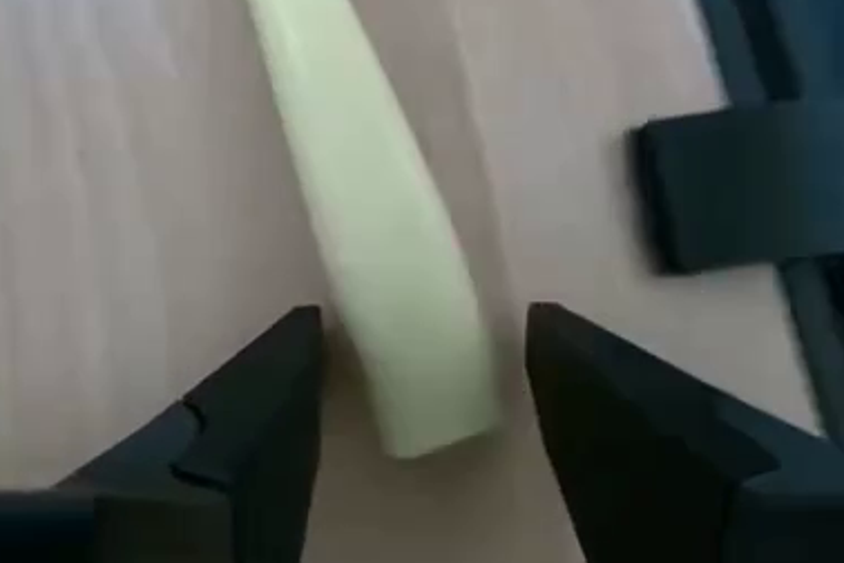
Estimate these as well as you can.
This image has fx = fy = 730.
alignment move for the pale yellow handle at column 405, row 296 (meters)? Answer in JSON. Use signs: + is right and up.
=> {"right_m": -0.002, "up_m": 0.006}
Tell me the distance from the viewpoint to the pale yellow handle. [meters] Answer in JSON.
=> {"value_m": 0.108}
